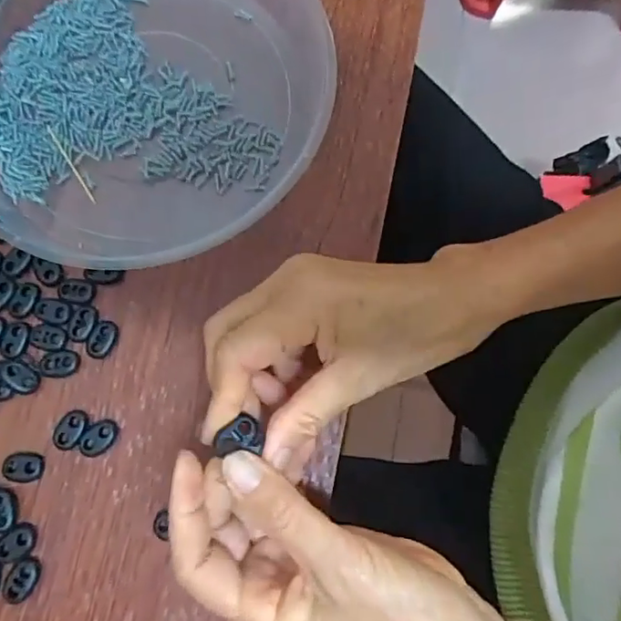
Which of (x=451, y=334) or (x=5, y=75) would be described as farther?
(x=5, y=75)

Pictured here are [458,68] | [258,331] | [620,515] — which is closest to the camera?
[258,331]

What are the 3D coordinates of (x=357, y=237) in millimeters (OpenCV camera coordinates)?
(28, -46, 341)

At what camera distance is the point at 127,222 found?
33.0 centimetres

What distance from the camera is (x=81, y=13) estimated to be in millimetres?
358

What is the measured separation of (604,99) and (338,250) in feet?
6.692

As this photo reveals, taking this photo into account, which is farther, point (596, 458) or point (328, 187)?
point (328, 187)

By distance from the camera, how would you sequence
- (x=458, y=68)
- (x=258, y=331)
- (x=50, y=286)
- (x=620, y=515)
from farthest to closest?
(x=458, y=68), (x=50, y=286), (x=620, y=515), (x=258, y=331)

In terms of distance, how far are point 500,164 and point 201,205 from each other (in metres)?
0.238

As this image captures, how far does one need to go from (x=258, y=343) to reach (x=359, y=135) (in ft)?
0.597

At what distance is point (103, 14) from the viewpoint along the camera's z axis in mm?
359

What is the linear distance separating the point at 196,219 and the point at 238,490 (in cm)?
17.0

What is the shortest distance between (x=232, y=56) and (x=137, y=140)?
0.084 meters

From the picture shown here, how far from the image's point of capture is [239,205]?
33.4cm

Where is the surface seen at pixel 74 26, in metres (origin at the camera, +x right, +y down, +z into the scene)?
(-0.160, -0.192, 0.356)

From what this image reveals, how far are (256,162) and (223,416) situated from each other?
0.547 feet

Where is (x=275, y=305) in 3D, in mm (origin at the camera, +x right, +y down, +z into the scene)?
(-15, -3, 233)

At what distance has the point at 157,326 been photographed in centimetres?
32.2

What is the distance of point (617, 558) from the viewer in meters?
0.284

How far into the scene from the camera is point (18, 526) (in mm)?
292

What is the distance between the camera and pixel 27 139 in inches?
13.27

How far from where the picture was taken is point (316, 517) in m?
0.224

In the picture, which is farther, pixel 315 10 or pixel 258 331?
pixel 315 10
